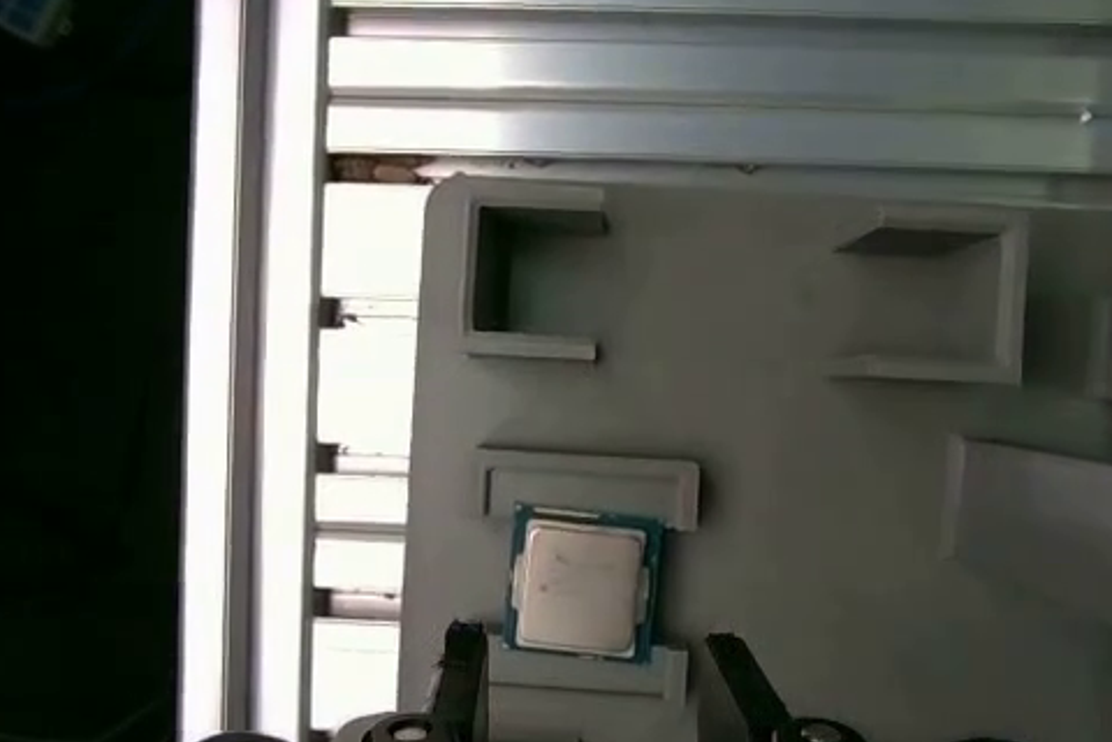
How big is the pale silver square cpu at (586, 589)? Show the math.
True size ≈ 3.4 cm
Edge pixels: (514, 582), (648, 595)
Size in the image = sqrt((648 - 514)^2 + (595 - 582)^2) = 135 px
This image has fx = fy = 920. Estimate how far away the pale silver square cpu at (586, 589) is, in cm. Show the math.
Depth = focal length * true size / size in the image = 920 * 3.4 / 135 = 23.2 cm
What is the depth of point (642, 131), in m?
0.249
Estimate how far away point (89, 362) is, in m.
1.101
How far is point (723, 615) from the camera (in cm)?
24.2
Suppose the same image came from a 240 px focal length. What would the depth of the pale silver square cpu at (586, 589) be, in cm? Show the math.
Depth = focal length * true size / size in the image = 240 * 3.4 / 135 = 6.0 cm
